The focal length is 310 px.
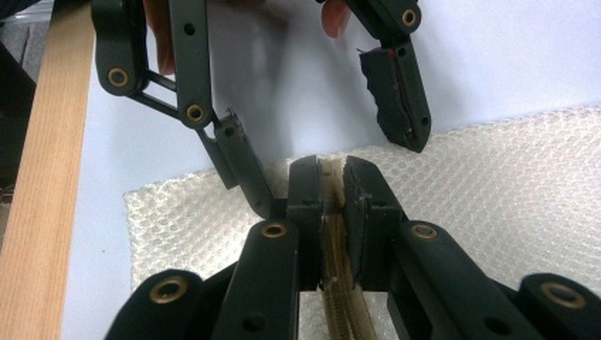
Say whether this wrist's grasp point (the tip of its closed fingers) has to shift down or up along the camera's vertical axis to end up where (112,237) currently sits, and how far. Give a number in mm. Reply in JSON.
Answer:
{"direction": "down", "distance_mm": 23}

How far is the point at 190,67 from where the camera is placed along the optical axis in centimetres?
9.1

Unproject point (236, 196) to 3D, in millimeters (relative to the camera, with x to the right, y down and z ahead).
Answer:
(-26, 11, 127)

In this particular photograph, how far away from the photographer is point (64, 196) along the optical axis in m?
0.158

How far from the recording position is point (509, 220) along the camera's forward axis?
0.118 m

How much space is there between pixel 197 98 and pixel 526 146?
0.427ft

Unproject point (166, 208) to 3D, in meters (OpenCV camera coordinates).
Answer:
(-0.055, 0.016, 0.126)

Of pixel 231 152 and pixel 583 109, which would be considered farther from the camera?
pixel 583 109

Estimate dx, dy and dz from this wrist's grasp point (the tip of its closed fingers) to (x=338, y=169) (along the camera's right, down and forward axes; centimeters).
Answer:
(0.5, -0.7, 0.1)

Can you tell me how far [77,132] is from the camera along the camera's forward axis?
0.559 feet

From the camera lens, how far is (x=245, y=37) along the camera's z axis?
0.164 m

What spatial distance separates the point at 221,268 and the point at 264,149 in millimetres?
56

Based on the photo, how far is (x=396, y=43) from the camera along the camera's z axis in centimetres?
10.8

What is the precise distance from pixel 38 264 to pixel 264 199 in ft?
0.408

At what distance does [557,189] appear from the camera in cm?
12.0

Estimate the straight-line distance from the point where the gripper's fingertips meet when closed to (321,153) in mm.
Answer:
30

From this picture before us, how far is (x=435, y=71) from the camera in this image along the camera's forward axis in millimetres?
150

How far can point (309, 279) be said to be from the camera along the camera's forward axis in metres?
0.071

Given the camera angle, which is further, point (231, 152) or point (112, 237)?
point (112, 237)

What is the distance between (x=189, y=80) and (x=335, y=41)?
0.094 metres

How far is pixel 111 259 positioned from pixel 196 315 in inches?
4.02

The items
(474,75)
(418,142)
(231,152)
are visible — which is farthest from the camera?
(474,75)

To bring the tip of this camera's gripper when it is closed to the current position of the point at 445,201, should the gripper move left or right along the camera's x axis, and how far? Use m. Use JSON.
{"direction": "right", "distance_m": 0.050}

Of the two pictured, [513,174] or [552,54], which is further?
[552,54]

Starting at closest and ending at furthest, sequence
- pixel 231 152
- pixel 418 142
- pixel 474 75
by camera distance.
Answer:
pixel 231 152 → pixel 418 142 → pixel 474 75

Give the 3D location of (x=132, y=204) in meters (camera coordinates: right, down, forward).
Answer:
(-0.070, 0.015, 0.129)

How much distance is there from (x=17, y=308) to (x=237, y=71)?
15.1 cm
